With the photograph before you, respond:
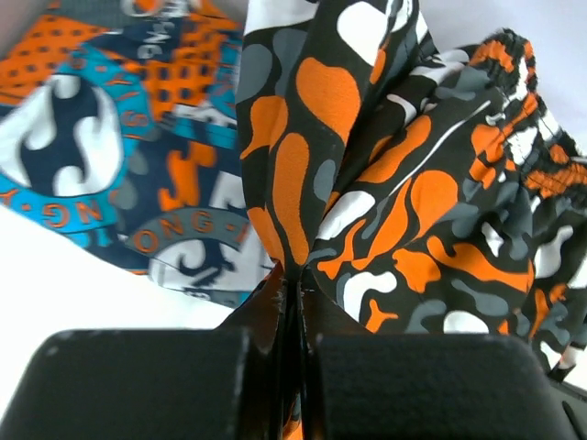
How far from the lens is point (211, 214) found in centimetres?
32.0

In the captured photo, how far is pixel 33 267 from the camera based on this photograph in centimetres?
31.4

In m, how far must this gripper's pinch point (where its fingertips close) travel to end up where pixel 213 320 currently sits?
0.227

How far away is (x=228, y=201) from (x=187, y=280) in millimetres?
81

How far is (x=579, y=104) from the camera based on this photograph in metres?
0.345

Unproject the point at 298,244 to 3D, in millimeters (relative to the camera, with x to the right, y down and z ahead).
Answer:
(3, 8, 133)

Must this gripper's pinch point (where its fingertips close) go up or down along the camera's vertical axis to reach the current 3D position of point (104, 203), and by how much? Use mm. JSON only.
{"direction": "up", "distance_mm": 34}

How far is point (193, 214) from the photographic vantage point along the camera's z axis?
32.1 cm

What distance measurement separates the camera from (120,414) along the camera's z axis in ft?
0.104

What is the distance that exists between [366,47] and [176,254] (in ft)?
0.796

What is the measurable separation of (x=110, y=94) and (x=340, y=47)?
0.838 feet

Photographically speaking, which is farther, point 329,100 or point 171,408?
point 329,100

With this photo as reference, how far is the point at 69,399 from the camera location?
32 mm

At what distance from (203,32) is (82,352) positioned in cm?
34.7

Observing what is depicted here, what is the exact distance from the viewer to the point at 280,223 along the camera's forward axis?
0.444 feet

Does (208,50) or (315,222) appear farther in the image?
(208,50)

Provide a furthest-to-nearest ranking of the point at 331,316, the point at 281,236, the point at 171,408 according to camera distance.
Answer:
the point at 281,236, the point at 331,316, the point at 171,408

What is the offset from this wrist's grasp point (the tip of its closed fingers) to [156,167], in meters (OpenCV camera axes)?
(-0.116, -0.066, 0.173)

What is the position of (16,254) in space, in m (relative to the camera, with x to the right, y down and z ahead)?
(-0.236, 0.029, 0.312)

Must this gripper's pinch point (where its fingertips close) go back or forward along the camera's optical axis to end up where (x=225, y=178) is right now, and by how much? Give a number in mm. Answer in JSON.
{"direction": "forward", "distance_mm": 169}

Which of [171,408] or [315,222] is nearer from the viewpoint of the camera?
[171,408]

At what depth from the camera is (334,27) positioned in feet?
0.460

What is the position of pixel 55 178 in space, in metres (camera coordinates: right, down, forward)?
(-0.198, -0.036, 0.307)

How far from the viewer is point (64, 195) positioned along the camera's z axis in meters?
0.309

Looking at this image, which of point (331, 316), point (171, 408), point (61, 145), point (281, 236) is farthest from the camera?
point (61, 145)

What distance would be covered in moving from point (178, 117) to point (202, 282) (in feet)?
0.488

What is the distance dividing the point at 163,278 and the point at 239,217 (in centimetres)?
8.9
